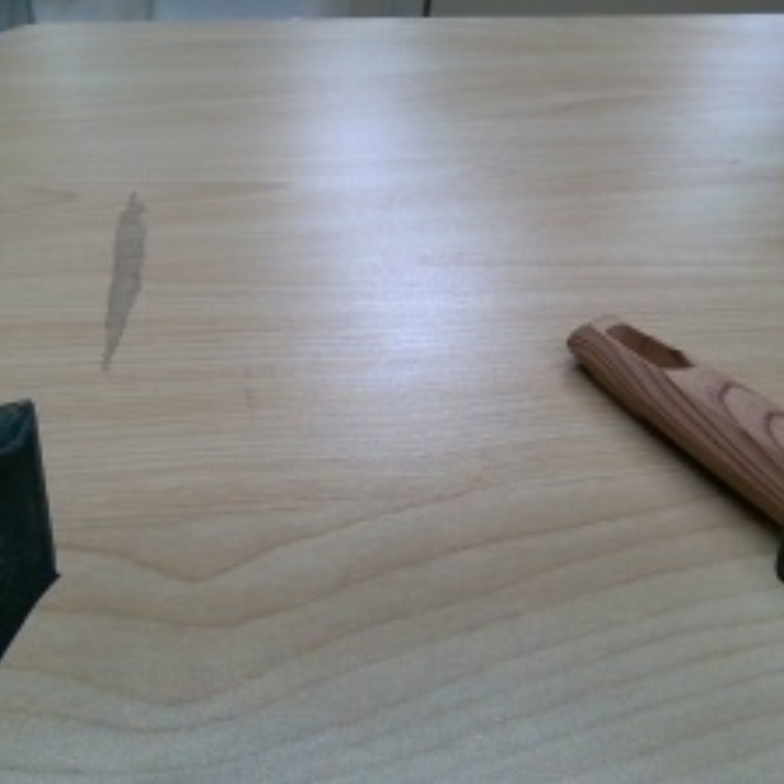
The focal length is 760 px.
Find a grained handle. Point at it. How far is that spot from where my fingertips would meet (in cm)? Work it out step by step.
Where the fingertips would meet: at (403, 433), depth ~ 11.2 cm
Grained handle: at (726, 425), depth ~ 16.2 cm
Ahead = object depth - fingertip depth = 16.2 - 11.2 = 5.0 cm
Right of the fingertips ~ 7.3 cm
Down from the fingertips ~ -0.1 cm
Straight-line distance = sqrt(ahead**2 + right**2 + down**2) = sqrt(5.0**2 + 7.3**2 + (-0.1)**2) = 8.8 cm
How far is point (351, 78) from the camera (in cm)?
34.1
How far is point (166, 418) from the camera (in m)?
0.18
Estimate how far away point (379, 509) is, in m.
0.16
